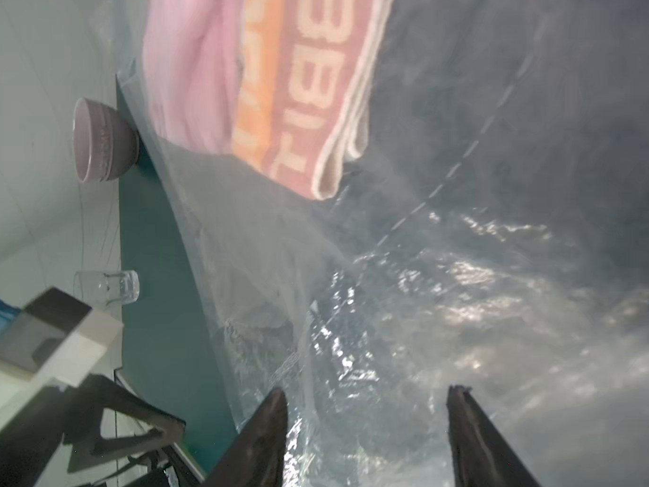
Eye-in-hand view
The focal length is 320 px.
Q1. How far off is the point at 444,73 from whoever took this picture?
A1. It's roughly 0.160 m from the lens.

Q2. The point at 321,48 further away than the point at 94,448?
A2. No.

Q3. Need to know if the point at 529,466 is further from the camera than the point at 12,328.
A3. No.

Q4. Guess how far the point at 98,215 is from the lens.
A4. Its depth is about 0.630 m.

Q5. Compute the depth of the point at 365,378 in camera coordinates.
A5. Around 0.212 m.

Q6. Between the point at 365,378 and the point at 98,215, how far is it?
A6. Roughly 0.624 m.

